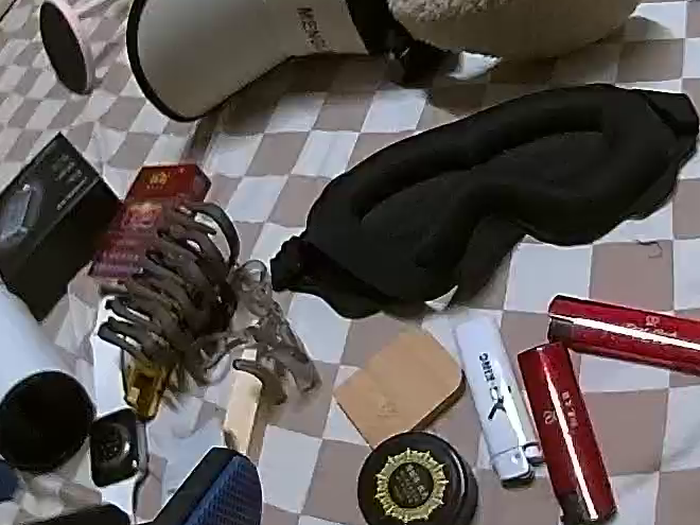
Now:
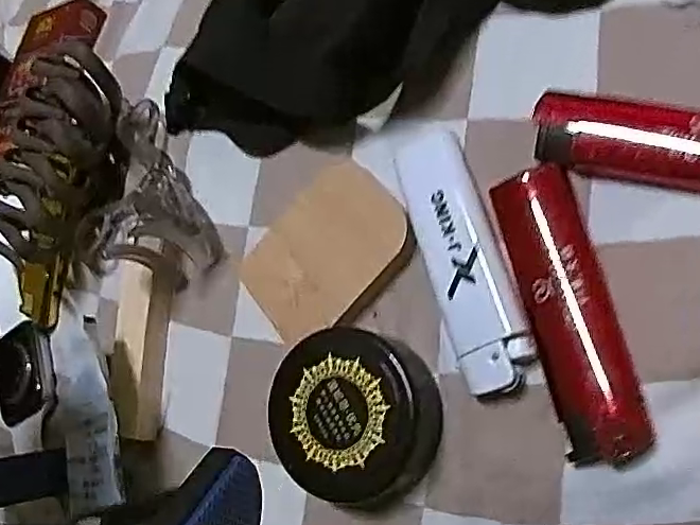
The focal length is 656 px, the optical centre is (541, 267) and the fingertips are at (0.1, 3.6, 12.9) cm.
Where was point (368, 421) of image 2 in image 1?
[434, 490]
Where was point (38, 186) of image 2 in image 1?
[171, 307]
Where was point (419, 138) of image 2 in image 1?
[471, 319]
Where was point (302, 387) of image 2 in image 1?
[387, 468]
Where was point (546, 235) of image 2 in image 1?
[551, 385]
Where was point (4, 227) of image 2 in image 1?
[134, 332]
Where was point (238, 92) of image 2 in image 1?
[350, 274]
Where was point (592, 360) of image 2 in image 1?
[578, 460]
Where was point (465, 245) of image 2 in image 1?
[500, 388]
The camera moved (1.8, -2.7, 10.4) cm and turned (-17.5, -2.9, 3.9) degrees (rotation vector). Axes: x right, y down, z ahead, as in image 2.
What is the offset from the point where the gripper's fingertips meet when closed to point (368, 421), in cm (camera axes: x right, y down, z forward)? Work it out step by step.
Match in image 1: (434, 490)
Lens distortion: too large to triangulate
Depth: about 16.2 cm
Right of the camera: about -4.4 cm
Down from the camera: about 4.0 cm
Offset = (right, down, depth) - fingertips = (-4.4, 4.0, 16.2) - (0.1, 3.6, 12.9) = (-4.5, 0.4, 3.3) cm
Between the fingers? no
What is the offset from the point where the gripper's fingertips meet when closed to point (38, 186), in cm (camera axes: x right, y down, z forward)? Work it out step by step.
Match in image 1: (171, 307)
Lens distortion: too large to triangulate
Depth: about 20.2 cm
Right of the camera: about -19.9 cm
Down from the camera: about -3.2 cm
Offset = (right, down, depth) - fingertips = (-19.9, -3.2, 20.2) - (0.1, 3.6, 12.9) = (-20.0, -6.8, 7.3) cm
Between the fingers? no
